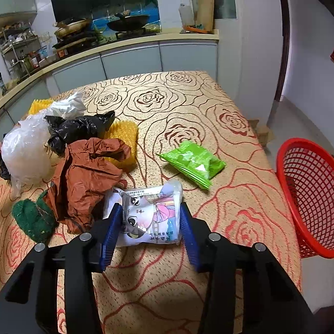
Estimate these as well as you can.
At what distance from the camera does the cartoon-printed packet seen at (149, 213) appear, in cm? Somewhere near 11.1 cm.
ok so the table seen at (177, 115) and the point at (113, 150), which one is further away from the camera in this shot The table seen at (177, 115) is more distant.
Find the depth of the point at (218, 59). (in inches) Depth: 32.8 in.
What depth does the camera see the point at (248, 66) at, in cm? Estimated at 64.7 cm.
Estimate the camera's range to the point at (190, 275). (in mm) 104 mm.
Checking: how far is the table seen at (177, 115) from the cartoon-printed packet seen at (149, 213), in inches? Roughly 7.0 in.
